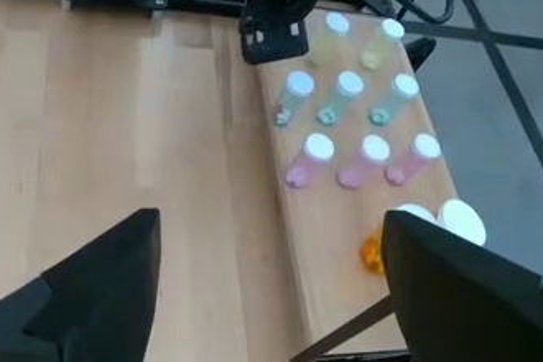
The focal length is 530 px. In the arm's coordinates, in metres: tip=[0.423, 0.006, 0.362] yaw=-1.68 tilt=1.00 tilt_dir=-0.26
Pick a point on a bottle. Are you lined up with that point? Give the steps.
Bottle: pixel (349, 84)
Going straight down, the gripper lands: below the image
Offset right in the image ≈ 0.179 m
Offset up in the image ≈ 0.305 m
Image right, in the arm's axes = (cos(yaw), sin(yaw)) = (cos(-1.68), sin(-1.68)) = (-0.109, -0.994)
Image up, in the arm's axes = (-sin(yaw), cos(yaw)) = (0.994, -0.109)
Move = offset right · image right + offset up · image up = 0.179 · (-0.109, -0.994) + 0.305 · (0.994, -0.109) = (0.284, -0.211) m
Target = tip + move = (0.423, 0.006) + (0.284, -0.211) = (0.707, -0.205) m
Length of the move = √(0.284² + (-0.211)²) = 0.354 m
Lined up (within 0.02 m)? 0.354 ≥ 0.02, so no
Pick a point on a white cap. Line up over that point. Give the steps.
White cap: pixel (316, 142)
Going straight down, the gripper lands: below the image
Offset right in the image ≈ 0.136 m
Offset up in the image ≈ 0.229 m
Image right, in the arm's axes = (cos(yaw), sin(yaw)) = (cos(-1.68), sin(-1.68)) = (-0.109, -0.994)
Image up, in the arm's axes = (-sin(yaw), cos(yaw)) = (0.994, -0.109)
Move = offset right · image right + offset up · image up = 0.136 · (-0.109, -0.994) + 0.229 · (0.994, -0.109) = (0.213, -0.160) m
Target = tip + move = (0.423, 0.006) + (0.213, -0.160) = (0.636, -0.154) m
Length of the move = √(0.213² + (-0.160)²) = 0.266 m
Lined up before the move (within 0.02 m)? 0.266 ≥ 0.02, so no
